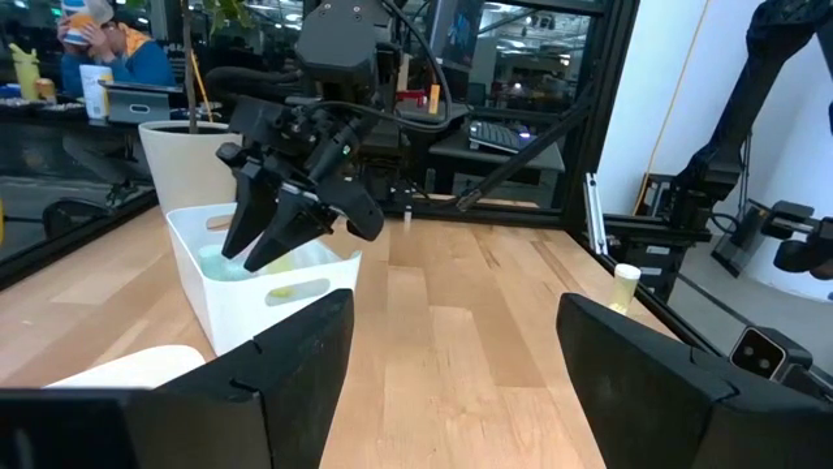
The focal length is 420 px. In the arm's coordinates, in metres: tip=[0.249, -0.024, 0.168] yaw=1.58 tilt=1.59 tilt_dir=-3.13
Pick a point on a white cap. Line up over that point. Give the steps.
White cap: pixel (626, 271)
Where the gripper would land: below the image
Error right in the image ≈ 0.238 m
Error up in the image ≈ 0.345 m
Image right, in the arm's axes = (cos(yaw), sin(yaw)) = (cos(1.58), sin(1.58)) = (-0.009, 1.000)
Image up, in the arm's axes = (-sin(yaw), cos(yaw)) = (-1.000, -0.009)
Move = error right × image right + error up × image up = 0.238 × (-0.009, 1.000) + 0.345 × (-1.000, -0.009) = (-0.347, 0.235) m
New position = tip + move = (0.249, -0.024) + (-0.347, 0.235) = (-0.098, 0.211) m
Distance to move = √((-0.347)² + 0.235²) = 0.419 m
Lined up before the move (within 0.02 m)? 0.419 ≥ 0.02, so no
